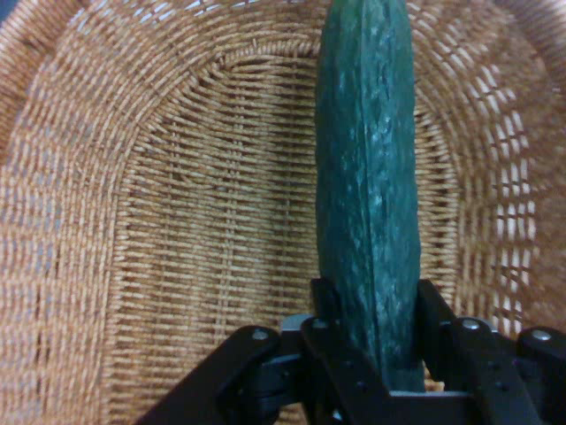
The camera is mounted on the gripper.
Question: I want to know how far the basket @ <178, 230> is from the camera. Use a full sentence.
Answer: Along the camera's viewing axis, the basket @ <178, 230> is 0.273 m out.

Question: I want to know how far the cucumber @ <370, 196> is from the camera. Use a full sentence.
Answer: Along the camera's viewing axis, the cucumber @ <370, 196> is 0.159 m out.

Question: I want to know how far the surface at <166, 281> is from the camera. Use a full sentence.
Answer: Along the camera's viewing axis, the surface at <166, 281> is 0.271 m out.

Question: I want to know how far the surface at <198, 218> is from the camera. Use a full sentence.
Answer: Along the camera's viewing axis, the surface at <198, 218> is 0.271 m out.

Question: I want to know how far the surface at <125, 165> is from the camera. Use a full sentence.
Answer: Along the camera's viewing axis, the surface at <125, 165> is 0.272 m out.

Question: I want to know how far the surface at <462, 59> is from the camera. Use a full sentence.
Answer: Along the camera's viewing axis, the surface at <462, 59> is 0.241 m out.

